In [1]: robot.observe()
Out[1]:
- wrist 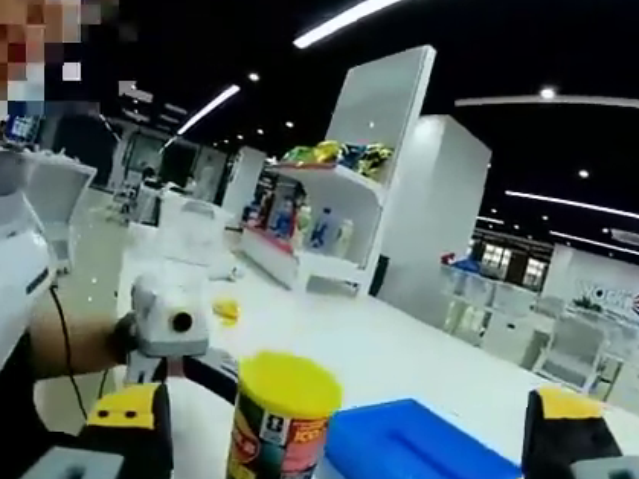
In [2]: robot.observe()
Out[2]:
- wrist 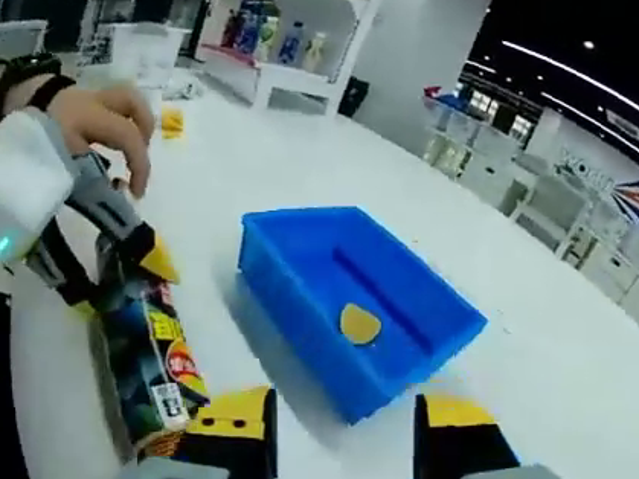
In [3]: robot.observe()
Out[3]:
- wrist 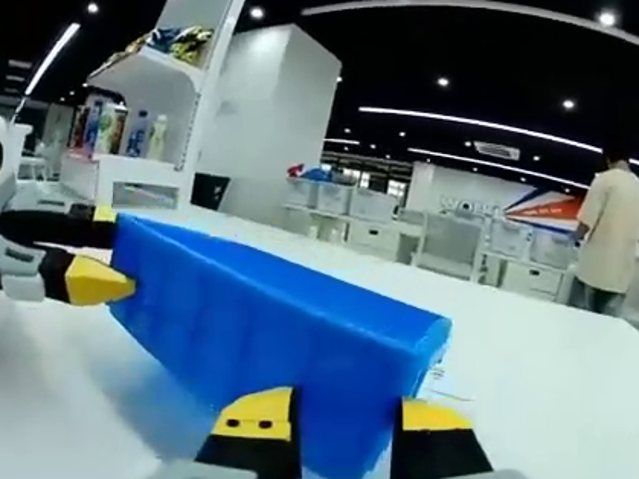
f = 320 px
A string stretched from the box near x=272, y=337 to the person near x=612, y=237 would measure 2087 millimeters.
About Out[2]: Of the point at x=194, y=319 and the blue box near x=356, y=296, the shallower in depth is the point at x=194, y=319.
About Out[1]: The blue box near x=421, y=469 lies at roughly 365 millimeters from the camera.
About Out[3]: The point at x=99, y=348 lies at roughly 222 millimeters from the camera.
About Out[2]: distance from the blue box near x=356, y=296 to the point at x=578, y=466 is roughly 374 millimeters
